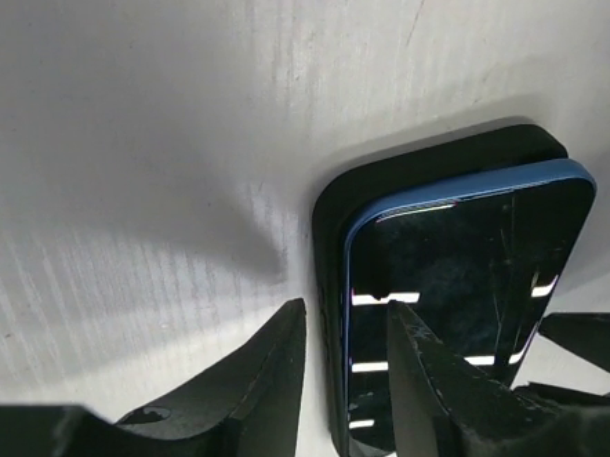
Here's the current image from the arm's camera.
Operator: Guess how far point <284, 267> is from the lens. Reply in plain English.
Robot: The camera is 14.8 cm from point <284, 267>.
Operator: Report the depth value at point <2, 76>. Reply in plain English.
Robot: Looks like 9.3 cm.
Operator: Identify whichever of point <606, 80> and point <290, 123> lies farther from the camera. Reply in plain English.
Robot: Point <606, 80> lies farther out.
Operator: Answer this for the image: point <264, 188> closer to the camera than point <182, 43>?
Robot: no
Operator: camera to point <508, 28> distance pls
Reply in plain English.
Robot: Estimated at 12.4 cm.
Operator: How distant is point <606, 80> from point <264, 188>? Reply in plain English.
Robot: approx 10.2 cm
